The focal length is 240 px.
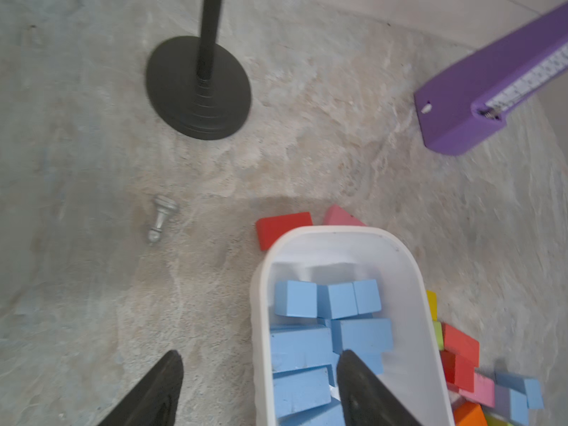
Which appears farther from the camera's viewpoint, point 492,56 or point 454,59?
point 454,59

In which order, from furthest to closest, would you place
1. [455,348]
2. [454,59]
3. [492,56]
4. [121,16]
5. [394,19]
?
1. [454,59]
2. [394,19]
3. [492,56]
4. [455,348]
5. [121,16]

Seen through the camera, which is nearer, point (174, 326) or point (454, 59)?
point (174, 326)

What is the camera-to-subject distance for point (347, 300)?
0.757ft

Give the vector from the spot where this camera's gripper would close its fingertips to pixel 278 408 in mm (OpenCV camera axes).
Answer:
(5, 95, 95)

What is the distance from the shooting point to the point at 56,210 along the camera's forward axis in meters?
0.173

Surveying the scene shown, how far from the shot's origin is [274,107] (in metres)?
0.295

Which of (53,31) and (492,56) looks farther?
(492,56)

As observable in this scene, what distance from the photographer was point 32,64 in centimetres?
19.4

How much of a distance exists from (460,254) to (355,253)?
0.669ft

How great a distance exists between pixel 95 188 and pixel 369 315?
284 millimetres

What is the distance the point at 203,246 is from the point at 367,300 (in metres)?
0.168

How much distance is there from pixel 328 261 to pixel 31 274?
257mm

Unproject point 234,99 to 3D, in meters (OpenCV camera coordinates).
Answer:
(-0.055, -0.114, 0.258)

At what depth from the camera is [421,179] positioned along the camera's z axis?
1.227ft

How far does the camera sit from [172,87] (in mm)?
231

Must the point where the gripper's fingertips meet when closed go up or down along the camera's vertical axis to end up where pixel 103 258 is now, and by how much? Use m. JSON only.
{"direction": "up", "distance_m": 0.020}

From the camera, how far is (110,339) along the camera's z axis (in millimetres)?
166

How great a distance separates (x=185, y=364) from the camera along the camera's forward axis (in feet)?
0.598

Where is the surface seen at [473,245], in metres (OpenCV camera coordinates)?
(0.280, 0.047, 0.383)

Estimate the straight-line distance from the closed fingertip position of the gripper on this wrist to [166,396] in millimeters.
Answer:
36

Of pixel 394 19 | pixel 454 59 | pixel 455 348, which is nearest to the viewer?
pixel 455 348

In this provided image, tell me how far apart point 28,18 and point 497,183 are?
670 millimetres

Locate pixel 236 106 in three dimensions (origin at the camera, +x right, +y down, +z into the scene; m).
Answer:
(-0.053, -0.107, 0.258)

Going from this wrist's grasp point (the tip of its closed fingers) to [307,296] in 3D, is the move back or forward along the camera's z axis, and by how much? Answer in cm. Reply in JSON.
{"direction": "forward", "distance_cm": 12.0}

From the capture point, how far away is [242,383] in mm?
197

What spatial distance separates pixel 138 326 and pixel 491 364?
42.8 cm
